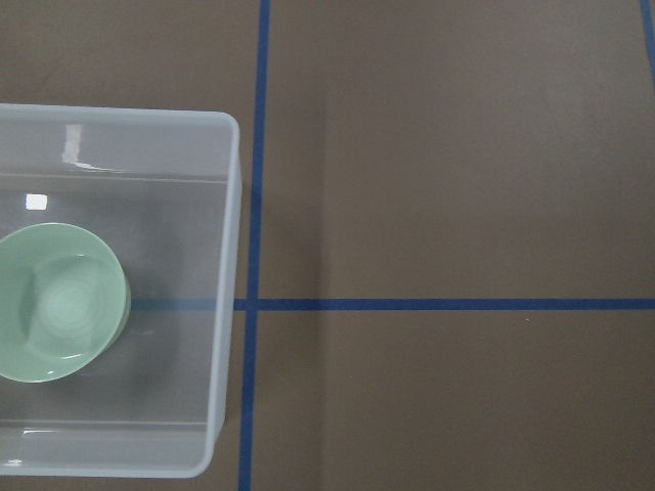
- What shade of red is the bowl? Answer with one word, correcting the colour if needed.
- Green
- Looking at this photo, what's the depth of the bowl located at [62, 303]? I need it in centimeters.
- 40 cm
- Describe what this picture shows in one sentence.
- A pale green bowl sits inside a clear plastic container on a brown surface marked with blue lines.
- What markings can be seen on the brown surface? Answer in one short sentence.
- It has straight blue lines, two of which cross.
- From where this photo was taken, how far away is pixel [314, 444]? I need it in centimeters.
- 39 cm
